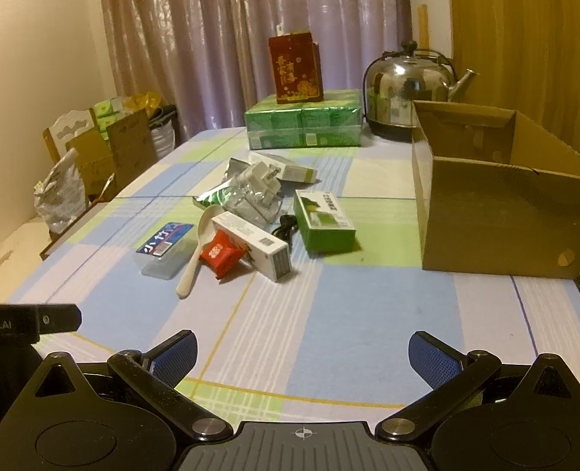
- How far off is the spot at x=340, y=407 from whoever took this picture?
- Approximately 219 mm.
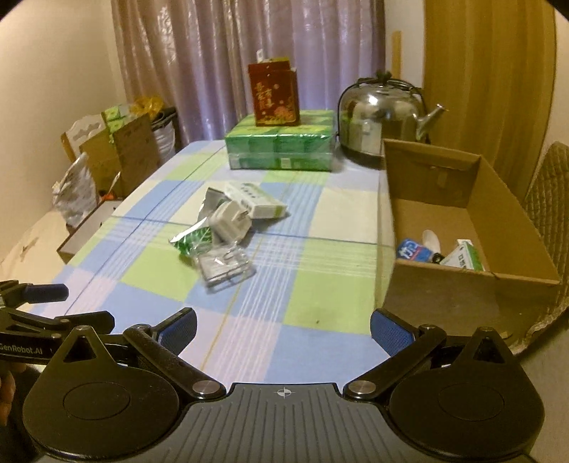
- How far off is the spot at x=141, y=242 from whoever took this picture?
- Approximately 479 mm.
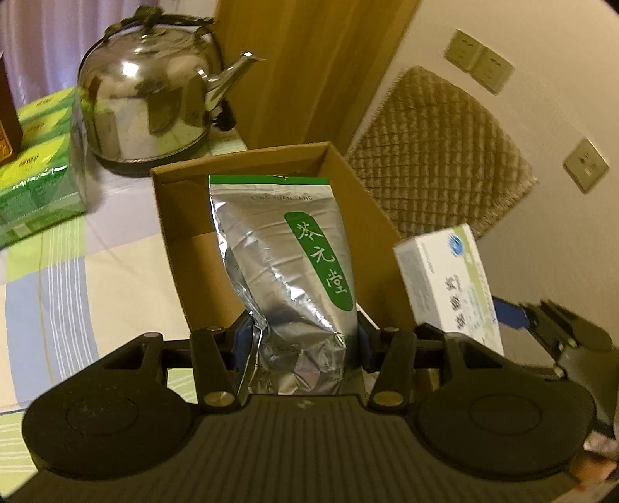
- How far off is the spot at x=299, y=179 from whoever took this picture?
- Approximately 173 mm.
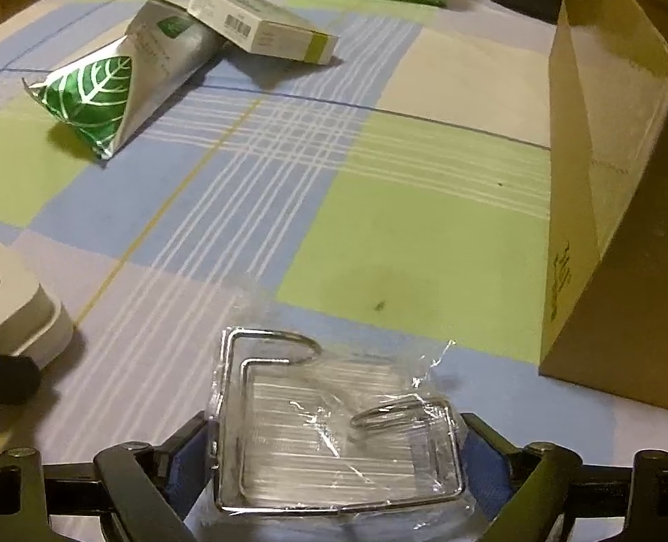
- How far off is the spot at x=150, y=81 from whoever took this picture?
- Approximately 309 mm.
